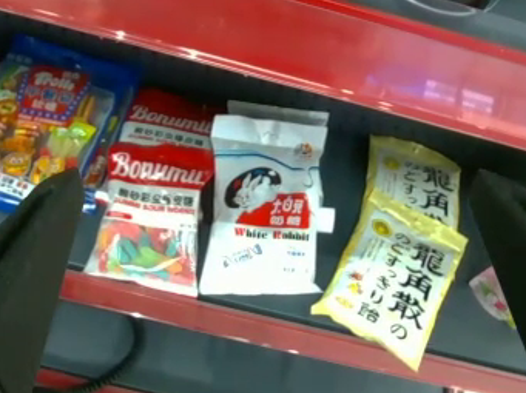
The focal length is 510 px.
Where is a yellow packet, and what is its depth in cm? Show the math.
Location: (394, 278)
Edge pixels: (345, 253), (441, 303)
Span in the image = sqrt((441 - 345)^2 + (303 - 253)^2) = 108 px
Real span ≈ 12.7 cm
Distance from the camera = focal length * real span / span in the image = 510 * 12.7 / 108 = 60.0 cm
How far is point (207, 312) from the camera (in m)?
0.582
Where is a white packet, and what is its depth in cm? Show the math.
Location: (259, 262)
Edge pixels: (258, 293), (267, 120)
Span in the image = sqrt((267 - 258)^2 + (293 - 120)^2) = 173 px
Real span ≈ 21.4 cm
Distance from the camera = focal length * real span / span in the image = 510 * 21.4 / 173 = 63.1 cm
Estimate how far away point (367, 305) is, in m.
0.583
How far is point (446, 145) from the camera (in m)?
0.715
